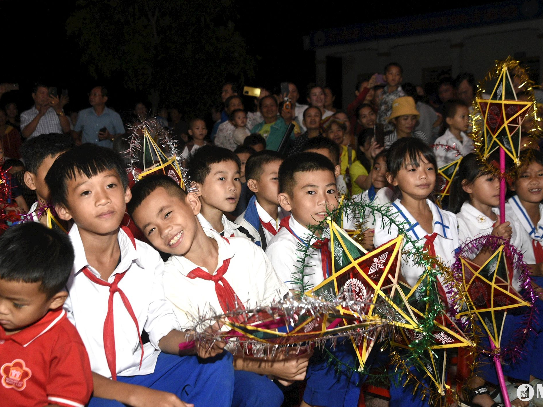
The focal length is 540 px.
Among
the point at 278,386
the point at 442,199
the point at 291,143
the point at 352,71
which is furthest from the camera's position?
the point at 352,71

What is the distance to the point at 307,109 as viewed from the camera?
525 centimetres

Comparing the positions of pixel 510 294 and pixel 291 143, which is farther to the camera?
pixel 291 143

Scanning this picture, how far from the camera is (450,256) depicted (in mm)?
2813

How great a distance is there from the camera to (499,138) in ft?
9.32

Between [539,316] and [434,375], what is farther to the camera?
[539,316]

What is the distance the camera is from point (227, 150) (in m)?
3.22

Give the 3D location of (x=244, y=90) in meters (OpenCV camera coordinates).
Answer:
(-0.33, -1.39, 6.58)

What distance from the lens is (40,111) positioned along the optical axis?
551cm

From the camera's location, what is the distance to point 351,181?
15.1 feet

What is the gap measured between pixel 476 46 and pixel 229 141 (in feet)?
26.0

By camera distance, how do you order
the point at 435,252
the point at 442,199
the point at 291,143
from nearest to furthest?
the point at 435,252
the point at 442,199
the point at 291,143

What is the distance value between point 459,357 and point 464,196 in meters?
1.29

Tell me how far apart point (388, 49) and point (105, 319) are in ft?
40.1

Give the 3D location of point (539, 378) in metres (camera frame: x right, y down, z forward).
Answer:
(1.41, 0.93, 2.92)

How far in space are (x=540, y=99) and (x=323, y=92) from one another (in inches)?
98.0

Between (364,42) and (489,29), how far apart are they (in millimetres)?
2889

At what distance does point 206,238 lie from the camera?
7.15 feet

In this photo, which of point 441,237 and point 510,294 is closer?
point 510,294

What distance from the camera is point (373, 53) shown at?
1320 cm

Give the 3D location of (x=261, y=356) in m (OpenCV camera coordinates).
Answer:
(-0.03, 0.46, 1.61)

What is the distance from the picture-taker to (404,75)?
1291 cm

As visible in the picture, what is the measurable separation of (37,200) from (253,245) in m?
1.27
